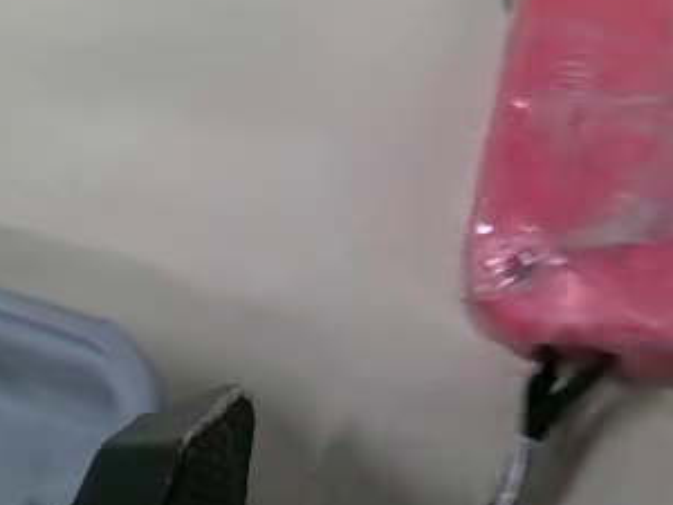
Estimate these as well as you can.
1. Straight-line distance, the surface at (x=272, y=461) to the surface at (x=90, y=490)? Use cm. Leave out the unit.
3.8
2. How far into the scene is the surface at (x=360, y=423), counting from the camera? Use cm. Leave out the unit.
10.9
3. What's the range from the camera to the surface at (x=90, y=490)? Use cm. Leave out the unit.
7.4
